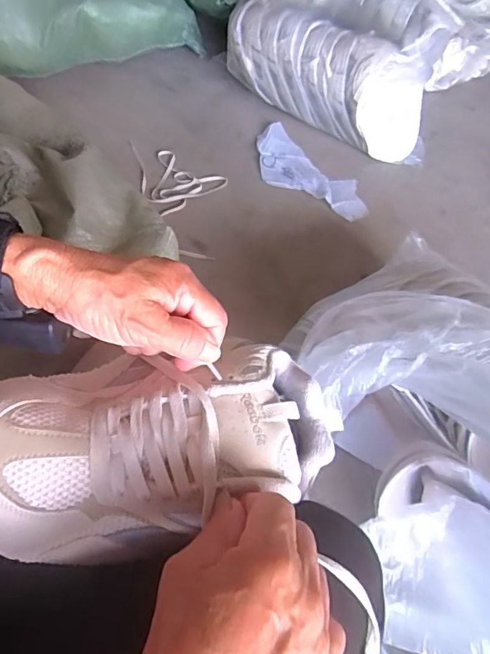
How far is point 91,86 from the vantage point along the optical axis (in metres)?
1.071

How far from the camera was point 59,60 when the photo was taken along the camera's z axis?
103.8 centimetres

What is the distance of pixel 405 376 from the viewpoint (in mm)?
525

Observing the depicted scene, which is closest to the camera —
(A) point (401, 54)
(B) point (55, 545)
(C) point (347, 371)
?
(B) point (55, 545)

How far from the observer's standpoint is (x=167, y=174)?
0.970m

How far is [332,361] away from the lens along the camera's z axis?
55.1 cm

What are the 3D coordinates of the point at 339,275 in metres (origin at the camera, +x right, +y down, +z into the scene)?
(0.159, -0.096, 0.833)

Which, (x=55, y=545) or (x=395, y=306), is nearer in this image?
(x=55, y=545)

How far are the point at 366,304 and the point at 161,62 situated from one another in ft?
2.993

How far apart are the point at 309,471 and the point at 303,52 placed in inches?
33.80

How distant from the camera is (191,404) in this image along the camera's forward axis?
29.6 centimetres

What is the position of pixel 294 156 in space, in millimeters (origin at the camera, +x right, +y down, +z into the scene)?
(101, -365, 978)

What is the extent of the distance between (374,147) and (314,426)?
2.580 ft

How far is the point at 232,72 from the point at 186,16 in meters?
0.200

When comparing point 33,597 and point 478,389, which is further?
point 478,389

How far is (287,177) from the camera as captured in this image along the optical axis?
96.3cm

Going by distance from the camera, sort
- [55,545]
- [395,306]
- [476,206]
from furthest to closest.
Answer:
[476,206]
[395,306]
[55,545]

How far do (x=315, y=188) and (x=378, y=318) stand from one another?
415 mm

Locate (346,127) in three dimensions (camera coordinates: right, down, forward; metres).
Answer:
(0.206, -0.416, 0.956)

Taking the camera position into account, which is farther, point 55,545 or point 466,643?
point 466,643

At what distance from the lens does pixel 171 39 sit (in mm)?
1105

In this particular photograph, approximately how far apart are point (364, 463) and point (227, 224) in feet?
1.522

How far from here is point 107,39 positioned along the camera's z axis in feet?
3.392
